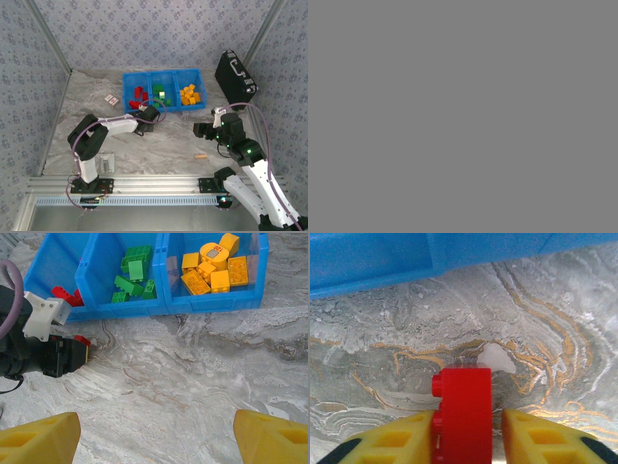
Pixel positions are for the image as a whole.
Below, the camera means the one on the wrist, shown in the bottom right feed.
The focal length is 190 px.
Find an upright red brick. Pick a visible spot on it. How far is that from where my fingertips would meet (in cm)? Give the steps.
Where the fingertips would meet: pixel (469, 419), depth ≈ 9.3 cm
Upright red brick: pixel (463, 397), depth ≈ 7.3 cm
Ahead = object depth - fingertip depth = 7.3 - 9.3 = -2.0 cm
Right of the fingertips ≈ -0.3 cm
Down from the fingertips ≈ -1.6 cm
Total distance = √(ahead² + right² + down²) = √((-2.0)² + (-0.3)² + (-1.6)²) = 2.6 cm
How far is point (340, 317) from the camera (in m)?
0.104
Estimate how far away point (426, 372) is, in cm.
10.3
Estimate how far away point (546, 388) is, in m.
0.103
